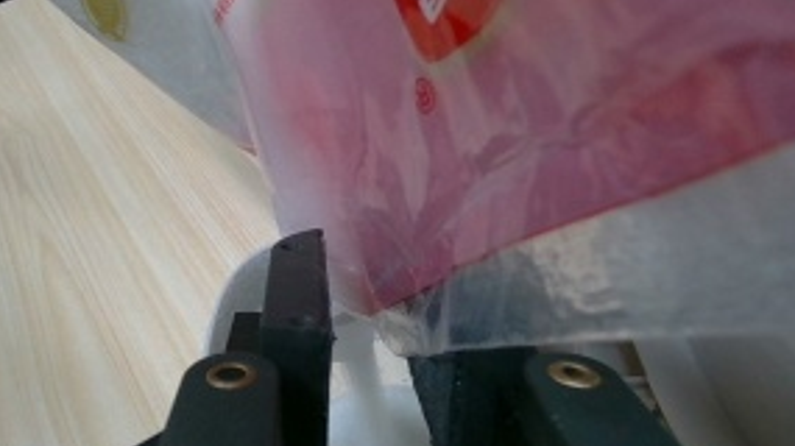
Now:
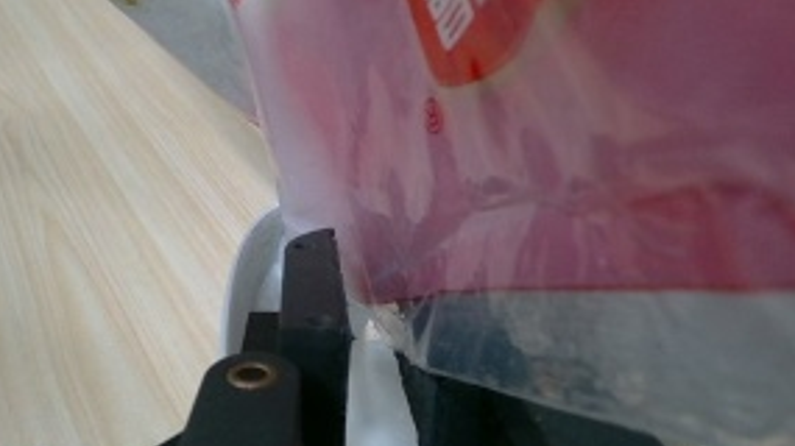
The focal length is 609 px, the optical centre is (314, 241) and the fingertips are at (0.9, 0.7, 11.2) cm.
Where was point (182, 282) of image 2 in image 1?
[176, 309]
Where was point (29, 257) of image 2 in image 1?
[23, 279]
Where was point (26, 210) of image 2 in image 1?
[22, 232]
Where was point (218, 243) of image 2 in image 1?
[214, 269]
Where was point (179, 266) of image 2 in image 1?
[174, 291]
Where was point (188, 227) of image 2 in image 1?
[183, 251]
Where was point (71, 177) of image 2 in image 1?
[68, 198]
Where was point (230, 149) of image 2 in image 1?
[227, 171]
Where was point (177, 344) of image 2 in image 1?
[169, 374]
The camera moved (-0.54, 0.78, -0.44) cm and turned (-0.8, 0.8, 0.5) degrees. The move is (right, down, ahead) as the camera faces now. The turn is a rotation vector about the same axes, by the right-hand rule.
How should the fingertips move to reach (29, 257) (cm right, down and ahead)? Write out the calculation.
In image 1: (23, 279)
Lens distortion: small
With the camera's turn undone = (23, 279) rotated by (0.8, -0.8, -0.5) degrees = (13, 273)
Shift in x = 13 - 29 = -16 px
Pixels from centre = 13 - 314 = -301 px
Depth = (focal length * move right - pixels from centre * move ahead) / shift = (609 * (-0.54) - (-301) * (-0.44)) / (-16) = (-328.86 - 132.44) / (-16) = -461.3 / (-16) = 28.8 cm
Right of the camera = (x - centre x) * depth / focal length = (29 - 314) * 28.8 / 609 = -13.5 cm
Down from the camera = (y - centre y) * depth / focal length = (257 - 241) * 28.8 / 609 = 0.8 cm
From the fingertips = (right, down, depth) - fingertips = (-13.5, 0.8, 28.8) - (0.9, 0.7, 11.2) = (-14.4, 0.1, 17.6) cm
If I closed now, would that point be between the fingertips? no
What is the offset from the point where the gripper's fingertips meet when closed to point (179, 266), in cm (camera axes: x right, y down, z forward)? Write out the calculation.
In image 1: (174, 291)
Lens distortion: small
With the camera's turn undone = (174, 291) rotated by (0.8, -0.8, -0.5) degrees = (166, 284)
Shift in y = 284 - 266 = 18 px
Pixels from centre = 284 - 241 = 43 px
Depth = (focal length * move down - pixels from centre * move ahead) / shift = (609 * 0.78 - 43 * (-0.44)) / 18 = (475.02 - (-18.92)) / 18 = 493.94 / 18 = 27.4 cm
Right of the camera = (x - centre x) * depth / focal length = (179 - 314) * 27.4 / 609 = -6.1 cm
Down from the camera = (y - centre y) * depth / focal length = (266 - 241) * 27.4 / 609 = 1.1 cm
From the fingertips = (right, down, depth) - fingertips = (-6.1, 1.1, 27.4) - (0.9, 0.7, 11.2) = (-7.0, 0.4, 16.2) cm
If I closed now, would that point be between the fingertips? no
